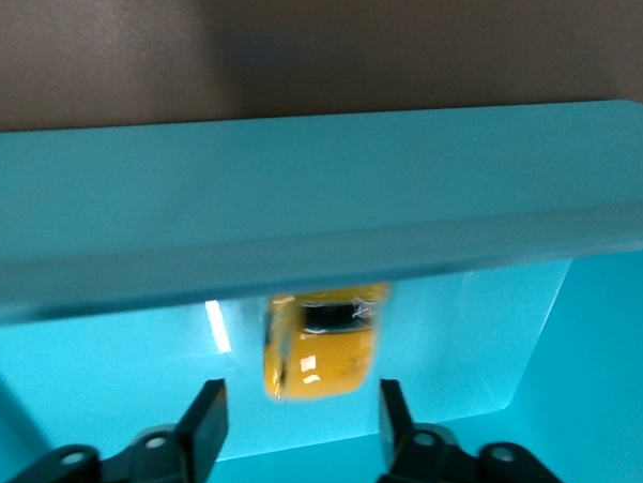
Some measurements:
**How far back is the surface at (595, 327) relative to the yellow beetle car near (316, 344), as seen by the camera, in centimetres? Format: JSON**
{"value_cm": 4.8}

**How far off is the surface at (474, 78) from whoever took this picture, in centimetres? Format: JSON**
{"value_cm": 15.6}

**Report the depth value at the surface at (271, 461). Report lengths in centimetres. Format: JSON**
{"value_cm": 27.3}

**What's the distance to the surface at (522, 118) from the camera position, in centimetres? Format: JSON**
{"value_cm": 14.7}

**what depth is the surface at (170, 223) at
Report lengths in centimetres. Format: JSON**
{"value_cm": 8.5}

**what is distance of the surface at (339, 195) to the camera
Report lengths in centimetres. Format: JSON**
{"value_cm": 9.4}

